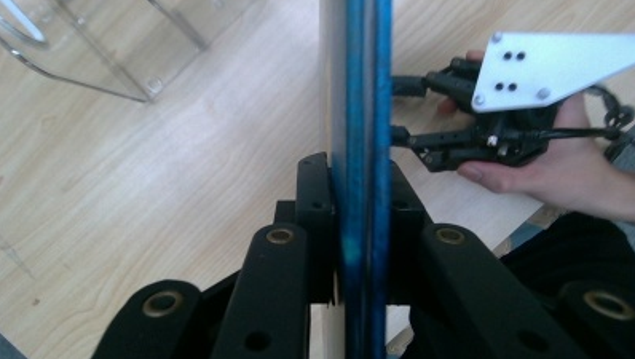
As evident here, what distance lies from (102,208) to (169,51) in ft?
0.568

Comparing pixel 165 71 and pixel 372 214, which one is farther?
pixel 165 71

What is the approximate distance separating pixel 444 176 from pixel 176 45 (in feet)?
0.974

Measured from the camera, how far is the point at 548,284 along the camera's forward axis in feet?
1.296

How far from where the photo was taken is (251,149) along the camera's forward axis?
347mm

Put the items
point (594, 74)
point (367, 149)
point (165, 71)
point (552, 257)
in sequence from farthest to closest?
point (552, 257) > point (165, 71) > point (594, 74) > point (367, 149)

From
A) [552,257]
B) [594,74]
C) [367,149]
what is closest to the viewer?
[367,149]

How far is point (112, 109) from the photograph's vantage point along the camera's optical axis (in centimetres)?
34.0

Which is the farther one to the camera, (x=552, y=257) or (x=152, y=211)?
(x=552, y=257)

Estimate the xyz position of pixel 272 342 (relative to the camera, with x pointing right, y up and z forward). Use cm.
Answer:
(-0.6, -2.3, 4.9)

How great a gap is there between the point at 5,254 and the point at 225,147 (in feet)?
0.848

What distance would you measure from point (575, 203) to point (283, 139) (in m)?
0.251

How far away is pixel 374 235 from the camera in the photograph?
0.075 m

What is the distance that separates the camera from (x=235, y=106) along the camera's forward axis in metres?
0.342

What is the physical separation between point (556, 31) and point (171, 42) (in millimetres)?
381

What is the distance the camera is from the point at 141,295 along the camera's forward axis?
0.198 feet

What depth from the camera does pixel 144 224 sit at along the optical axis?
352 mm

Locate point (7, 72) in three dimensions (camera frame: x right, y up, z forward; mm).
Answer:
(-309, 107, 334)

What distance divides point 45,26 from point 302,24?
0.253 m

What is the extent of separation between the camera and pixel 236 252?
0.358m

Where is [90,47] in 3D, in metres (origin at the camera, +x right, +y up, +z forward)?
(-0.225, 0.131, 0.333)

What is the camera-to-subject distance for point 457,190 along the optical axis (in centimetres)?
35.6
